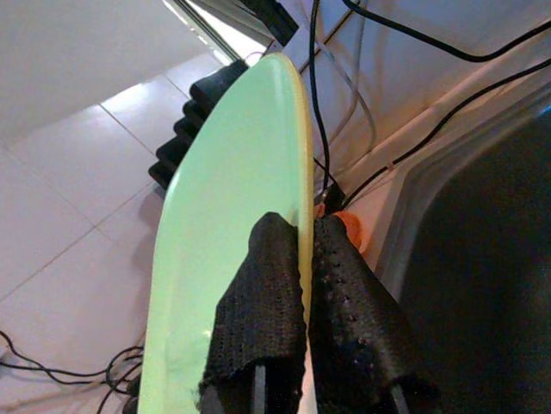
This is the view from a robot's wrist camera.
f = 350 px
Measured from the camera, the farther of point 198,53 and point 538,280 is point 198,53.
The range from the camera to point 109,277 is 78 cm.
The depth of point 376,216 is 43 cm.
The picture puts point 171,216 at a depth of 26 cm.
In this image, the depth of point 183,401 is roughly 19 cm.
From the viewpoint of this photo, point 492,78 is 39 cm away.
